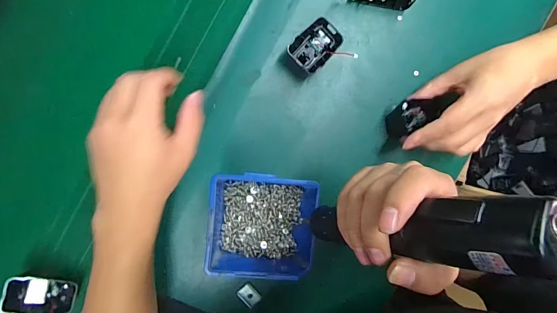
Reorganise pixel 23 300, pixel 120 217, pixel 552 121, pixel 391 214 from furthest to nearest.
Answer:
pixel 552 121 > pixel 23 300 > pixel 120 217 > pixel 391 214

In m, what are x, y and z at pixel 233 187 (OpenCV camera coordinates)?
(-0.055, 0.038, 0.387)

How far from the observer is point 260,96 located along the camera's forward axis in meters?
0.401

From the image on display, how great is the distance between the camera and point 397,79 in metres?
0.415

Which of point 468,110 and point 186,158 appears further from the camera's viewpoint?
point 468,110

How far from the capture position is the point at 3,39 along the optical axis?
1.358 ft

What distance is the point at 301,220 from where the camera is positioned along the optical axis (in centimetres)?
39.1

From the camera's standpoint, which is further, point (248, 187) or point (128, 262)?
point (248, 187)

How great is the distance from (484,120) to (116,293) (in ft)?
1.332

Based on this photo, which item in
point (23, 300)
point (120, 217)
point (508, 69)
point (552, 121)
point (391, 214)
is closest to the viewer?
point (391, 214)

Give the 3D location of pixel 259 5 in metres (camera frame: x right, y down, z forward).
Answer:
(-0.023, -0.186, 0.391)

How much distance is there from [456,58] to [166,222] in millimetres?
432

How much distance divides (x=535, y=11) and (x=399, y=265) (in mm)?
443

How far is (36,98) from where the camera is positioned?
0.517 metres

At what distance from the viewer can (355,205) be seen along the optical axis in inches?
8.80

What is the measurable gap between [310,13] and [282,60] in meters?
0.069

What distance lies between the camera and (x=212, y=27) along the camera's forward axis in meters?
0.395

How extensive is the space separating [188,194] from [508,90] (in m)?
0.381

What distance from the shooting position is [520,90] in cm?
35.0

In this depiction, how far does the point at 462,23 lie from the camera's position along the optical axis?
42.3 centimetres

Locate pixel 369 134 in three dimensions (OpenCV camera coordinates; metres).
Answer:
(0.119, -0.028, 0.415)

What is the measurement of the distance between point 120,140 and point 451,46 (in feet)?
1.362

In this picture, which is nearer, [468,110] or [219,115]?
[468,110]
